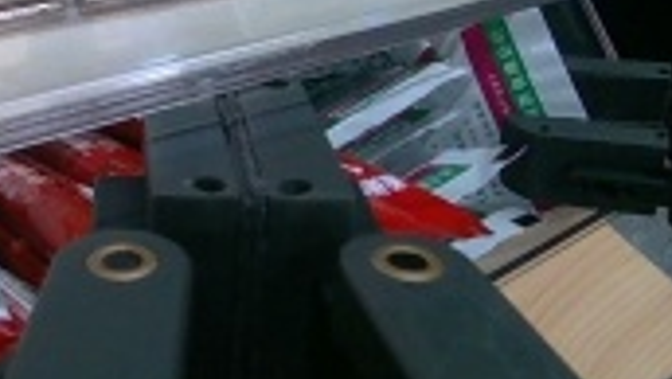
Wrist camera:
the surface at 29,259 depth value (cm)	15.2
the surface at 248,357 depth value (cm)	9.2
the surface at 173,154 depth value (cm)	9.5
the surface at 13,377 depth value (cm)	6.0
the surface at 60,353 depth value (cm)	6.2
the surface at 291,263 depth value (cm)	9.0
